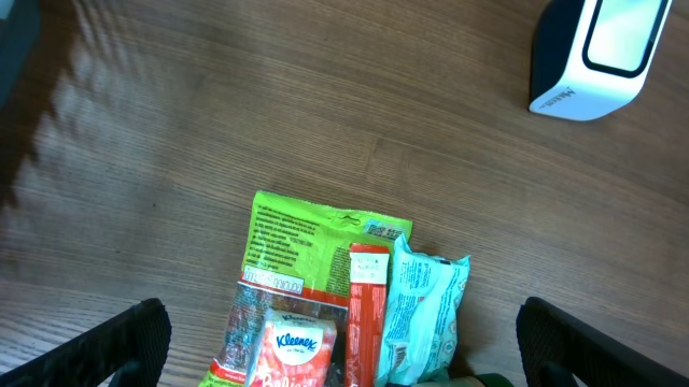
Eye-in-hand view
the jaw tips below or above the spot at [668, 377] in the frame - above
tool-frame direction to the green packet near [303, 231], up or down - down
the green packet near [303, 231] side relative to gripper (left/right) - left
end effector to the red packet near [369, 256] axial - 0.17m
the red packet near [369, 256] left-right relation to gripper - right
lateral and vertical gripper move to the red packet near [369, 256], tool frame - right 0.02m and down 0.10m
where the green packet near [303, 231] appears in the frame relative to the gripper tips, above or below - above
